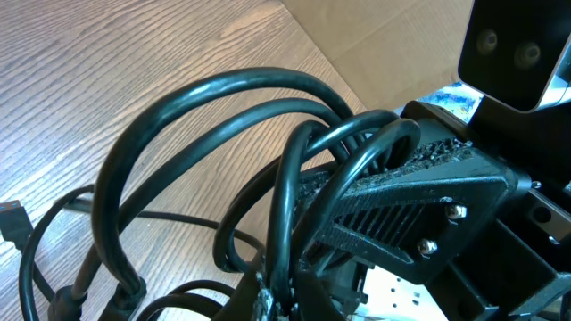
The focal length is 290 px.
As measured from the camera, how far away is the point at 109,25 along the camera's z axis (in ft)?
1.481

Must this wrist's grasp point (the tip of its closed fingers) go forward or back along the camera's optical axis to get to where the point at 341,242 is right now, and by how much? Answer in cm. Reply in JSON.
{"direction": "forward", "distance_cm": 2.1}

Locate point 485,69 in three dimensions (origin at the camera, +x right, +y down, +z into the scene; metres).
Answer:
(0.083, -0.038, 0.120)

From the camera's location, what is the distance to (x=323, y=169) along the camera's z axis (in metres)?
0.114

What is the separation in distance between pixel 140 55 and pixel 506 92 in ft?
1.652

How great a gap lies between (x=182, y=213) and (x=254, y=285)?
408 millimetres

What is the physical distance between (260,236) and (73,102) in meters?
0.348

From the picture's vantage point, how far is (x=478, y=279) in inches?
4.87

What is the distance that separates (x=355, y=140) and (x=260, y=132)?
486 millimetres

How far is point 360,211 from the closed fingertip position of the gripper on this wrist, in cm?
3.5

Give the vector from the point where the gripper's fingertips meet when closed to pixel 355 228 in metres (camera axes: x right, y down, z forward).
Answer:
(0.028, -0.007, 0.019)

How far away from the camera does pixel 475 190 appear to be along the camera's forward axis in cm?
10.6

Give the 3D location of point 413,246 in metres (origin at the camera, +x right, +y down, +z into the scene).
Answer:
(0.055, 0.037, 0.125)

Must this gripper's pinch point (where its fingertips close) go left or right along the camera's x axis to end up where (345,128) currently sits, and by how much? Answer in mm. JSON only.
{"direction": "right", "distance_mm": 22}

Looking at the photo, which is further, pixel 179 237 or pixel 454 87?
pixel 454 87

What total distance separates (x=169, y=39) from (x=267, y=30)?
0.252m

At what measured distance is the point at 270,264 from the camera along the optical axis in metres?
0.081

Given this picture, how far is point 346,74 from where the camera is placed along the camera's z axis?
807 mm

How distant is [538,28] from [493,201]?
0.062 metres

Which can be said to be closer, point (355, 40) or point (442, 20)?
point (442, 20)

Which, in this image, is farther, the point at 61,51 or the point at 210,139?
the point at 61,51

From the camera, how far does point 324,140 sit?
98 millimetres

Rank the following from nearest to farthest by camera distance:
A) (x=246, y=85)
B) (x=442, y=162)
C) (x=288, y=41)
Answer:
1. (x=246, y=85)
2. (x=442, y=162)
3. (x=288, y=41)

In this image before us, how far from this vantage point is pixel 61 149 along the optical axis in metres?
0.369

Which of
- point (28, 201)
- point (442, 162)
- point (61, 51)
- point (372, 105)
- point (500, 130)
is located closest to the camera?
point (442, 162)

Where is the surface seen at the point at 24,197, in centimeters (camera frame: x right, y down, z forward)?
(-30.5, 4.3, 33.4)

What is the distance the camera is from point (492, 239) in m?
0.121
